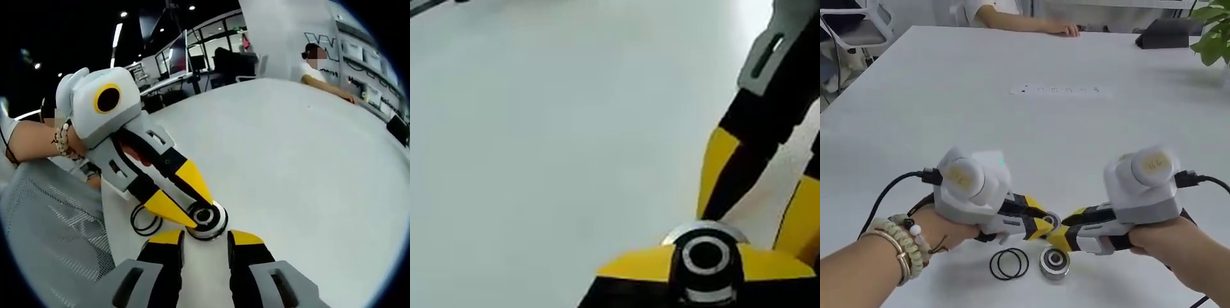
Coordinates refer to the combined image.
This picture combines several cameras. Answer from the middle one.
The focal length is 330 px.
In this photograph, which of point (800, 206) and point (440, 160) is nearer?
point (800, 206)

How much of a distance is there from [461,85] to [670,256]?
335 mm

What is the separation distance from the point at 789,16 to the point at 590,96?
187 mm

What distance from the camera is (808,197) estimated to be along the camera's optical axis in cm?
10.5

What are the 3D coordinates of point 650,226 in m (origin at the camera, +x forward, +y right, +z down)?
(0.170, 0.017, 0.038)

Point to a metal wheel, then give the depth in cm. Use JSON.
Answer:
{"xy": [704, 261], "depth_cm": 12.8}

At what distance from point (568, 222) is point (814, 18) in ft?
0.54

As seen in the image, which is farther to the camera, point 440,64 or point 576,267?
point 440,64

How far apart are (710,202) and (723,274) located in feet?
0.13

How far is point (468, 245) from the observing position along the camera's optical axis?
0.18 metres

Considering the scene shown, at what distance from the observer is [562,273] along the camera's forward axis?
0.516 feet

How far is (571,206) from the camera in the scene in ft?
0.62

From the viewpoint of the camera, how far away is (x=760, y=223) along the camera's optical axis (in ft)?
0.51

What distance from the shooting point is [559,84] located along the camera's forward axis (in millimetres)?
312

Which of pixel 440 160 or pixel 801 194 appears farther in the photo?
pixel 440 160

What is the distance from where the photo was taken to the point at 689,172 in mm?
195

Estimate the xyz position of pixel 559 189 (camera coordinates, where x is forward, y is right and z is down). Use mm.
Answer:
(203, -36, 22)

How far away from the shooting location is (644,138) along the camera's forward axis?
22.8cm
